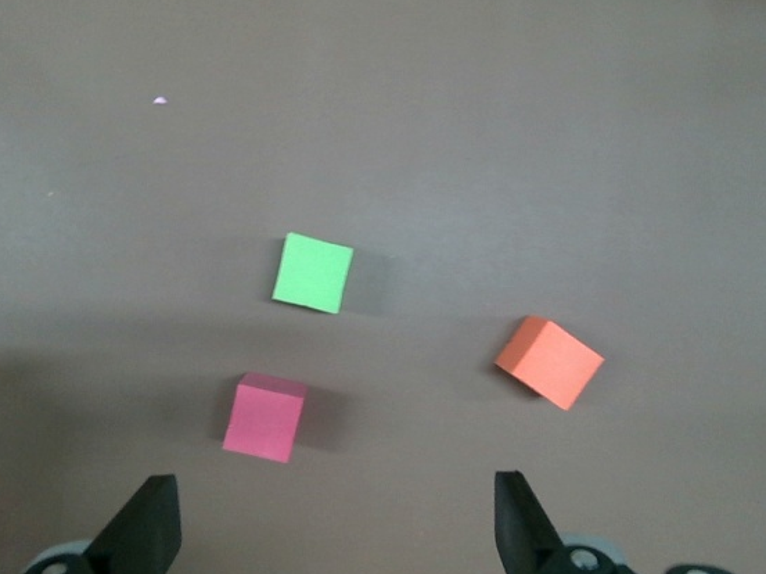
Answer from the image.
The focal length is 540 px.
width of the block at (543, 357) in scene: 8 centimetres
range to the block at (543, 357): 48 centimetres
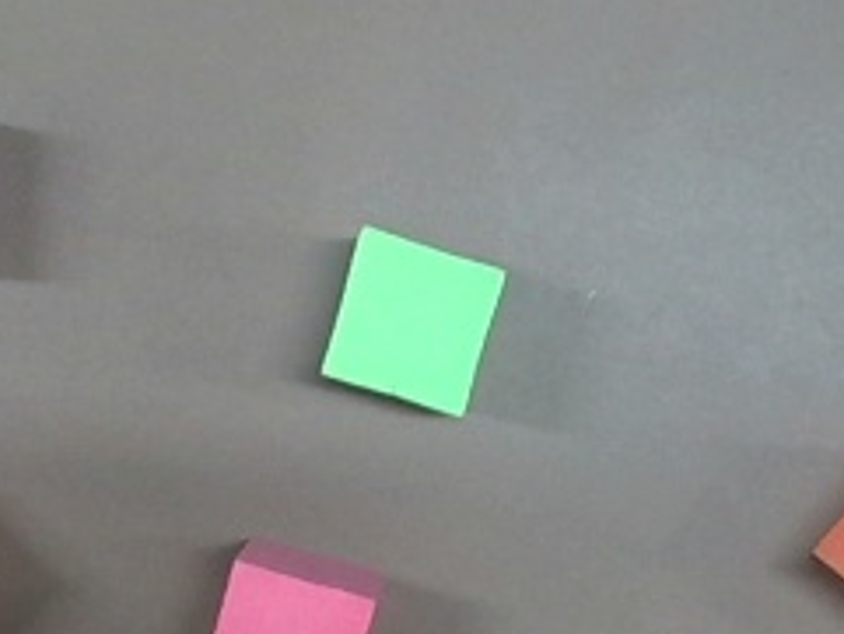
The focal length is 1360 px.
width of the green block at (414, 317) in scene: 6 centimetres
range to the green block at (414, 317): 52 centimetres
